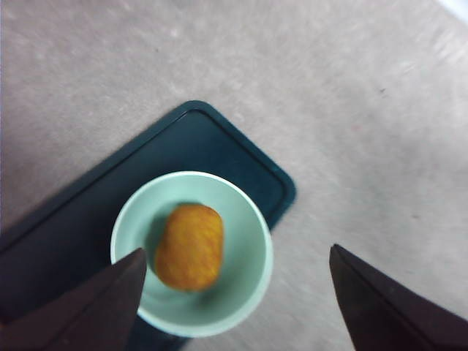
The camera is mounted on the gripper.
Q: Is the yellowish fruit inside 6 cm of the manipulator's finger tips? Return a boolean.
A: False
